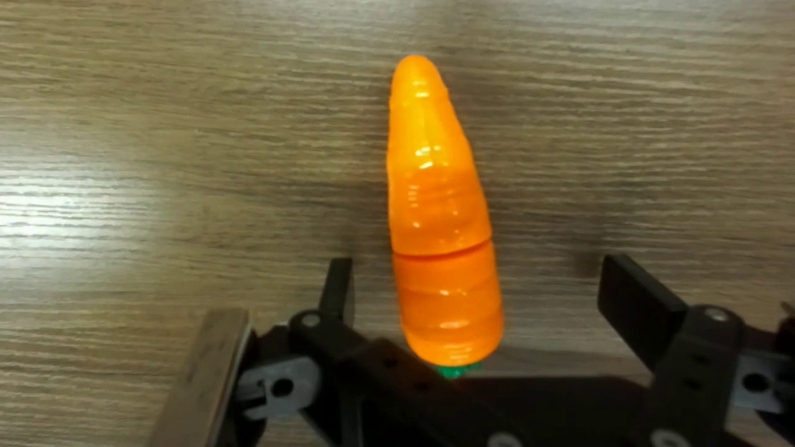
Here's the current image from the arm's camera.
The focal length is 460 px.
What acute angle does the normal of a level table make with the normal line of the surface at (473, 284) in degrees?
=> 28 deg
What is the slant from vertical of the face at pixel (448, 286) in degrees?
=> 82 deg
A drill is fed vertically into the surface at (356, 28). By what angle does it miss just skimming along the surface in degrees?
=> 90 deg
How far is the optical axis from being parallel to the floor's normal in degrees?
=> 16 deg
